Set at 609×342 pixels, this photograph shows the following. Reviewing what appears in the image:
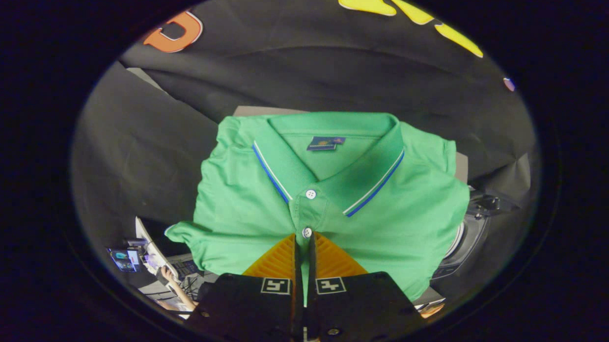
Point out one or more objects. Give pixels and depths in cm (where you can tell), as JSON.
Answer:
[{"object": "washing machine", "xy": [472, 229]}, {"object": "green polo shirt", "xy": [243, 204], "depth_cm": 17.4}]

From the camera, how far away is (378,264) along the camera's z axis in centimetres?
11.5

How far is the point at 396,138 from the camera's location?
14.8cm

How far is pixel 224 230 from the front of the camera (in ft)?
0.561

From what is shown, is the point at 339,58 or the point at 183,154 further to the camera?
the point at 183,154

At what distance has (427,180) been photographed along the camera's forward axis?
0.136 metres

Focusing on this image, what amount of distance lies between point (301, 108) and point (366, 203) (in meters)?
0.816

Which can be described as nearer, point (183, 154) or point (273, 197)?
point (273, 197)

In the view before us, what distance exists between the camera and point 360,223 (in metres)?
0.142

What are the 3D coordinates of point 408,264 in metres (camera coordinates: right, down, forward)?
(0.110, 0.113, 0.109)

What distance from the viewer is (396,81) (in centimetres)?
41.3

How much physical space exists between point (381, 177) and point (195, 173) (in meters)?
1.039

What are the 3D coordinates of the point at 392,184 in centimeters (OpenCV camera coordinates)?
(9.1, 1.6, 14.6)

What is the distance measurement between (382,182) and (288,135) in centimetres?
12.5

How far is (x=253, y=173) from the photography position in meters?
0.184

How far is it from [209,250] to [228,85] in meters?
0.783

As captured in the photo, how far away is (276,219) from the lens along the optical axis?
16.1cm

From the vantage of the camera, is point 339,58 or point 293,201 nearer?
point 293,201
